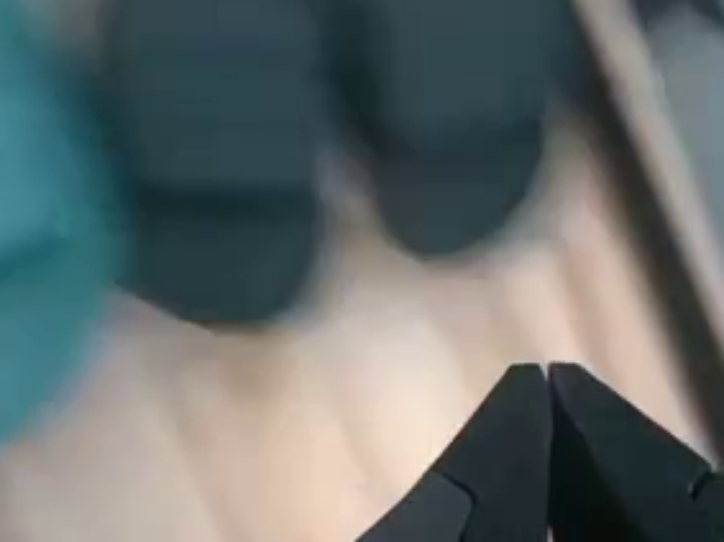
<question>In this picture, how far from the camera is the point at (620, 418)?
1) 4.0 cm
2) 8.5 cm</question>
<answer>2</answer>
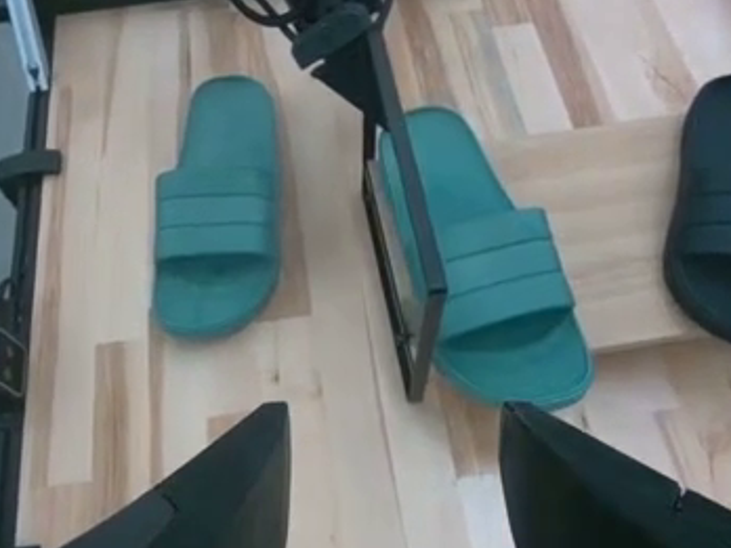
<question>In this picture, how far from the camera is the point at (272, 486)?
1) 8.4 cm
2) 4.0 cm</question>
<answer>1</answer>
